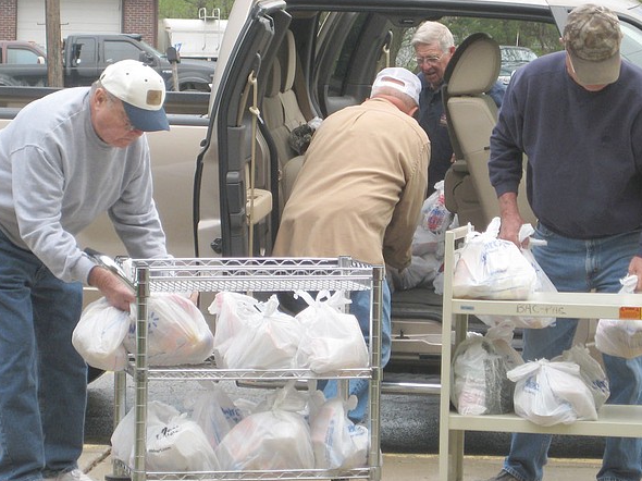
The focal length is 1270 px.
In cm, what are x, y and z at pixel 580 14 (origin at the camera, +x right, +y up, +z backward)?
(91, 79, -444)

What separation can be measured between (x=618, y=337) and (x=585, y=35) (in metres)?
1.06

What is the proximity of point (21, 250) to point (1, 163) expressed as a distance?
327 mm

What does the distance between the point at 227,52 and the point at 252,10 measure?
9.3 inches

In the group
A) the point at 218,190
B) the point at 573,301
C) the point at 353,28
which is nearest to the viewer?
the point at 573,301

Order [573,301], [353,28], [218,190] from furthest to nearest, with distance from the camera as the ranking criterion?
1. [353,28]
2. [218,190]
3. [573,301]

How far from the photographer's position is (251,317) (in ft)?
14.6

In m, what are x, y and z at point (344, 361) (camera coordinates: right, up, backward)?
(0.08, -0.41, -4.37)

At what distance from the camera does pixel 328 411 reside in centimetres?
452

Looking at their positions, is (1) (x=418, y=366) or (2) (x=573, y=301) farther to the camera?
(1) (x=418, y=366)

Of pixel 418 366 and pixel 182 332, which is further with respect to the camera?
pixel 418 366

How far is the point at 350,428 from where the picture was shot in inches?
178

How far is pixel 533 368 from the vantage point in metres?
4.40

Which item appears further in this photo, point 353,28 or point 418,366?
point 353,28

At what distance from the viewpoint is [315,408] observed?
4.58m

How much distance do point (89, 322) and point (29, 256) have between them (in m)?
0.46

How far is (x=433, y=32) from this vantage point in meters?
6.89

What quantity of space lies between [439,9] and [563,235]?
1231 millimetres

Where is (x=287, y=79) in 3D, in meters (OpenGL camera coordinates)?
(-0.17, 0.83, -6.60)

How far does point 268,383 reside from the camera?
5.25 m

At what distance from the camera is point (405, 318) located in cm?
567

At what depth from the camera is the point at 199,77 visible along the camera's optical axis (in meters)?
25.7

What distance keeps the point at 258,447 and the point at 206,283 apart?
1.95 ft
